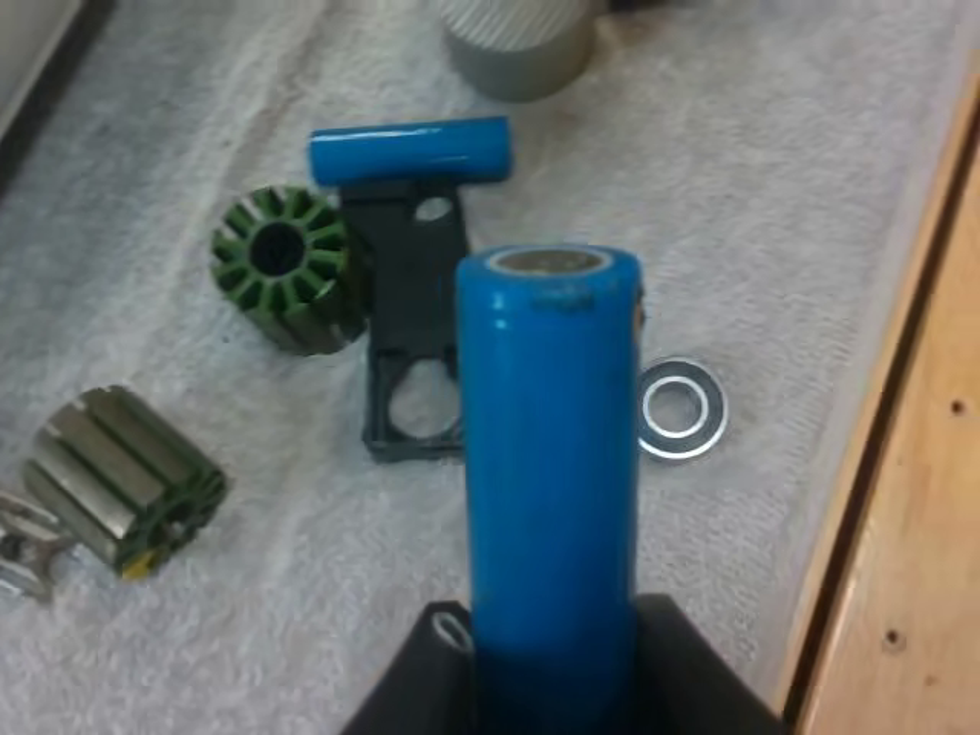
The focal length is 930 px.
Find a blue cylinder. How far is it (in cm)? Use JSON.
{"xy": [548, 314], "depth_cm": 7.2}
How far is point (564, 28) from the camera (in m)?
0.287
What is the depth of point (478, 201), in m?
0.305
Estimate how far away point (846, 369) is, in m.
0.280
